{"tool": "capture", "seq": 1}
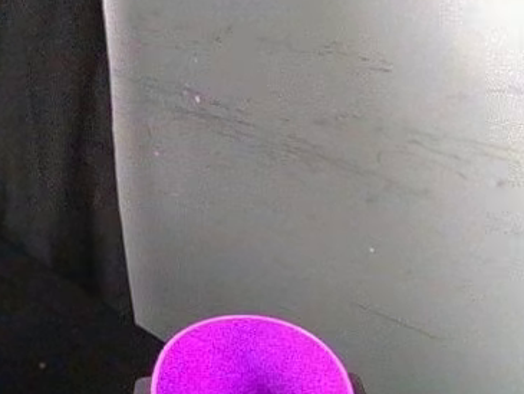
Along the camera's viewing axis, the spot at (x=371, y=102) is 71.6 cm out.
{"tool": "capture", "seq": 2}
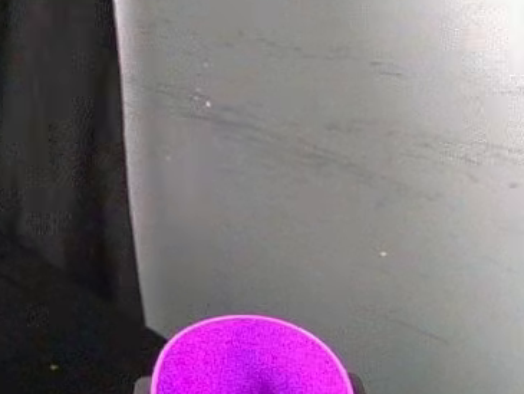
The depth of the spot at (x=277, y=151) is 83.0 cm.
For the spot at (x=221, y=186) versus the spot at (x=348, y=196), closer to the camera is the spot at (x=348, y=196).
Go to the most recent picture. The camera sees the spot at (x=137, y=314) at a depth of 101.9 cm.
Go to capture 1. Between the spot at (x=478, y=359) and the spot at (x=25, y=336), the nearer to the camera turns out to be the spot at (x=25, y=336).
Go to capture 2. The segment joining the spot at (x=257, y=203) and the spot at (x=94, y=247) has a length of 31.5 cm.
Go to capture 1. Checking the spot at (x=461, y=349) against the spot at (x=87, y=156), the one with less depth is the spot at (x=461, y=349).
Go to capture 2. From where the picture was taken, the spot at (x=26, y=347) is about 58.5 cm away.
